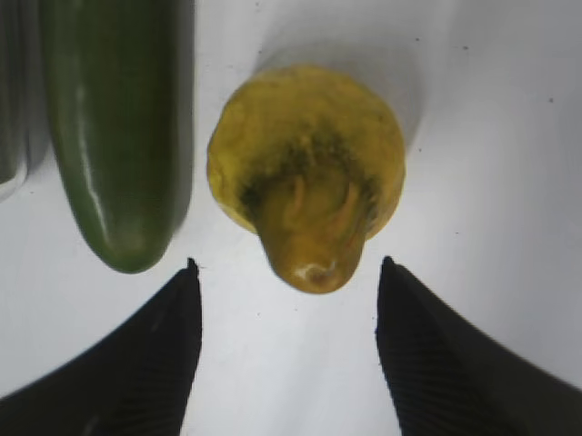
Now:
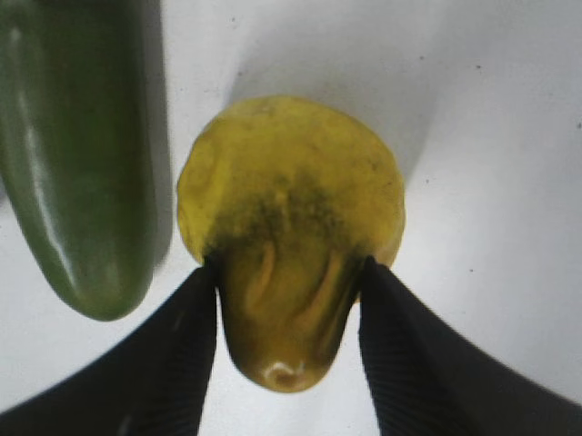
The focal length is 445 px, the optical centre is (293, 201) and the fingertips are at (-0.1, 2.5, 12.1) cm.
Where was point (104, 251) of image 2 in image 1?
[134, 203]
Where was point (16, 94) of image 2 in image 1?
[72, 54]
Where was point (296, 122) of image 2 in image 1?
[315, 80]
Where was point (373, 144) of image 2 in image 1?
[378, 102]
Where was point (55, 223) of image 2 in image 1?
[93, 173]
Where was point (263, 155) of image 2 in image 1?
[288, 107]
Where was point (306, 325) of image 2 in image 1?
[335, 233]
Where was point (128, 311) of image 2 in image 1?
[150, 264]
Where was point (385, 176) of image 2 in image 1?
[389, 127]
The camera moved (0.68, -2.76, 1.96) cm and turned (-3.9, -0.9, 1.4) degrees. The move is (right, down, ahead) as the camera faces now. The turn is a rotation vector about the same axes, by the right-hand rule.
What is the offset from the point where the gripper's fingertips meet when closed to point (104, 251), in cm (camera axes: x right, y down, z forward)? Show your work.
In image 1: (134, 203)
Lens distortion: small
With the camera's turn undone = (134, 203) rotated by (3.9, 0.9, -1.4) degrees = (141, 177)
Disparity in y = 177 - 251 = -74 px
Pixels from centre = 177 - 201 = -24 px
Depth = (focal length * move down - pixels from centre * move ahead) / disparity = (445 * (-2.76) - (-24) * 1.96) / (-74) = (-1228.2 - (-47.04)) / (-74) = -1181.16 / (-74) = 16.0 cm
Right of the camera = (x - centre x) * depth / focal length = (104 - 293) * 16.0 / 445 = -6.8 cm
Down from the camera = (y - centre y) * depth / focal length = (251 - 201) * 16.0 / 445 = 1.8 cm
Offset = (right, down, depth) - fingertips = (-6.8, 1.8, 16.0) - (-0.1, 2.5, 12.1) = (-6.7, -0.7, 3.9) cm
Between the fingers? no
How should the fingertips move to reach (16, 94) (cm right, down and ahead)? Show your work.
In image 1: (72, 54)
Lens distortion: small
With the camera's turn undone = (72, 54) rotated by (3.9, 0.9, -1.4) degrees = (71, 26)
Disparity in y = 26 - 94 = -68 px
Pixels from centre = 26 - 201 = -175 px
Depth = (focal length * move down - pixels from centre * move ahead) / disparity = (445 * (-2.76) - (-175) * 1.96) / (-68) = (-1228.2 - (-343)) / (-68) = -885.2 / (-68) = 13.0 cm
Right of the camera = (x - centre x) * depth / focal length = (16 - 293) * 13.0 / 445 = -8.1 cm
Down from the camera = (y - centre y) * depth / focal length = (94 - 201) * 13.0 / 445 = -3.1 cm
Offset = (right, down, depth) - fingertips = (-8.1, -3.1, 13.0) - (-0.1, 2.5, 12.1) = (-8.0, -5.6, 0.9) cm
Between the fingers? no
